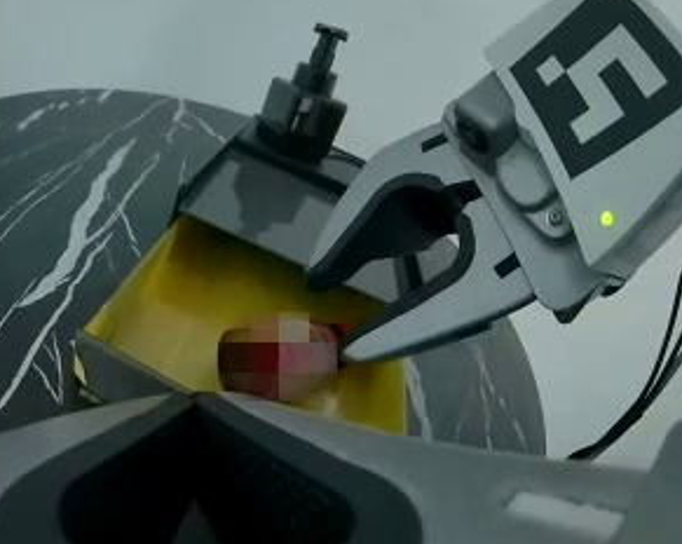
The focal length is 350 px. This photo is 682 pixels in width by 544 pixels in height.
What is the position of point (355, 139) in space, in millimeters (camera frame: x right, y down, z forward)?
(41, -280, 752)

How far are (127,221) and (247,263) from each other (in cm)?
12.1

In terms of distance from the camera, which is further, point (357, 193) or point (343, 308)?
point (343, 308)

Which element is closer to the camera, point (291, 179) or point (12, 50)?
point (291, 179)

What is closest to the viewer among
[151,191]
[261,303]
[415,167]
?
[415,167]

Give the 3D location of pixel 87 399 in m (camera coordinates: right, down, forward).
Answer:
(-0.138, 0.082, 0.167)

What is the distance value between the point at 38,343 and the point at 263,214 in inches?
7.72

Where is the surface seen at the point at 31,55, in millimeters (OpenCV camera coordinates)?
(-757, -564, 558)

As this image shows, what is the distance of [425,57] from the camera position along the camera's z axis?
658mm

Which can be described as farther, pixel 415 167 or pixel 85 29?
pixel 85 29

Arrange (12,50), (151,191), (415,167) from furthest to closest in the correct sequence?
(12,50), (151,191), (415,167)

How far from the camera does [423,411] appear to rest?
1.011ft

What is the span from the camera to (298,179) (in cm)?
36.7

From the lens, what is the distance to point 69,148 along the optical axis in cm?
31.3

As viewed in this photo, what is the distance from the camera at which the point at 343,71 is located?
0.67m

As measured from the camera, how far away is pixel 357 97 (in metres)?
0.70

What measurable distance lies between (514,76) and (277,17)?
65.7 centimetres

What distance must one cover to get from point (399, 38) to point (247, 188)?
1.783 ft

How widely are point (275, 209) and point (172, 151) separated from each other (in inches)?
9.15

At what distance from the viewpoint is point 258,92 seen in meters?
0.68

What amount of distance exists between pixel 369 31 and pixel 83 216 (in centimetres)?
63.7

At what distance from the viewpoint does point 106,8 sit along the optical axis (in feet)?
1.75

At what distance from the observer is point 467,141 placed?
0.16 meters
